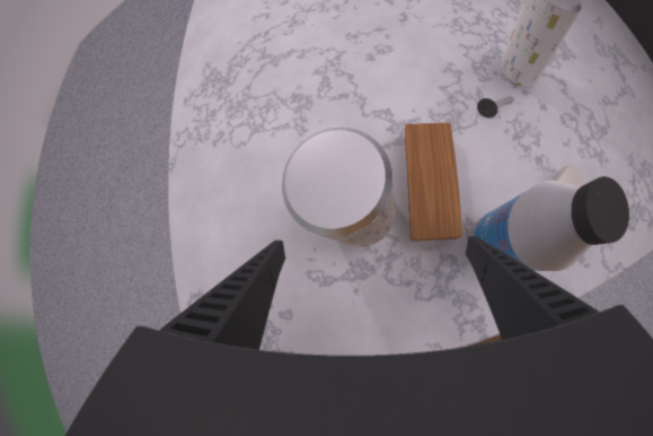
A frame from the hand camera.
**How far is the surface at 235,203 from the end effector fingertips?
A: 217 mm B: 124 mm C: 40 mm D: 70 mm**
A

**How far does the hand need to go straight ahead to be even with the key seen at 492,106?
A: 170 mm B: 327 mm**
A

**From fingertips to the can seen at 539,29, what's the distance?
A: 249 mm B: 480 mm C: 1778 mm D: 924 mm**
A

**Give the distance from the end effector fingertips to the bottle seen at 556,223.
A: 94 mm B: 57 mm**
A

**I'm trying to aim at the key seen at 492,106 — tell me the sideways and up/down shift.
A: 141 mm to the right / 70 mm down B: 141 mm to the left / 70 mm up C: 141 mm to the right / 70 mm up D: 141 mm to the left / 70 mm down**
C

